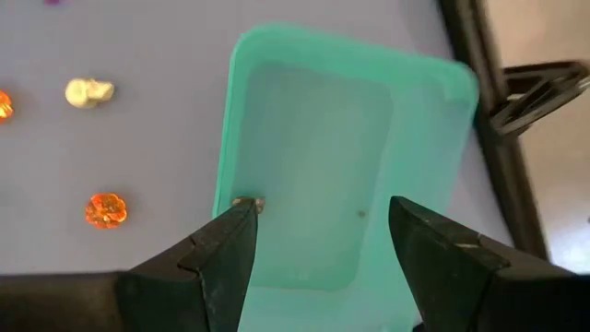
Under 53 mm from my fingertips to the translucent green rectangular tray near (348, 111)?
No
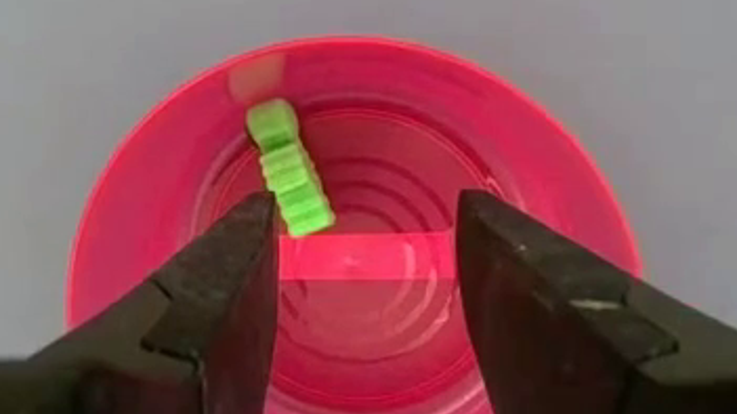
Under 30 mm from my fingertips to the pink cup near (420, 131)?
No
